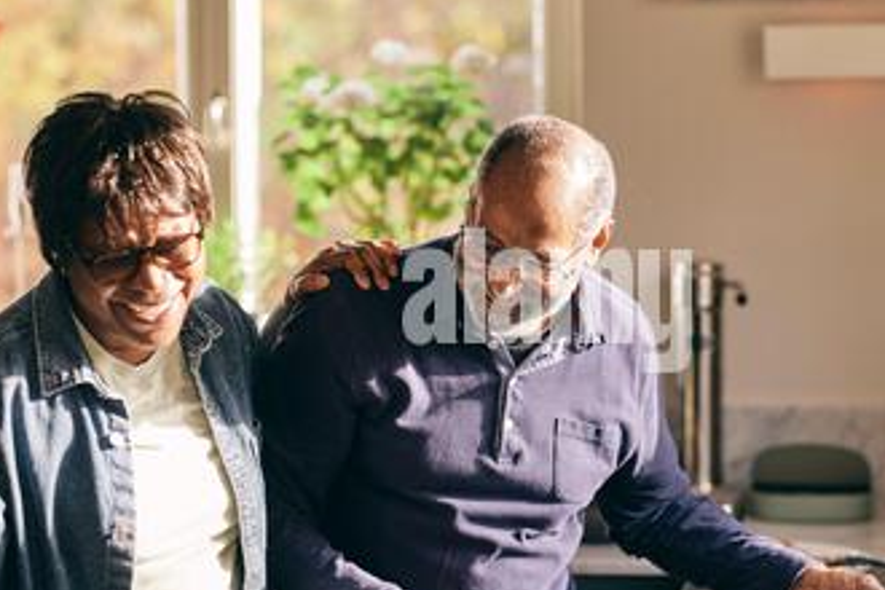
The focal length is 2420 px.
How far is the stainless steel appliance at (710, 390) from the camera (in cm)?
363.1
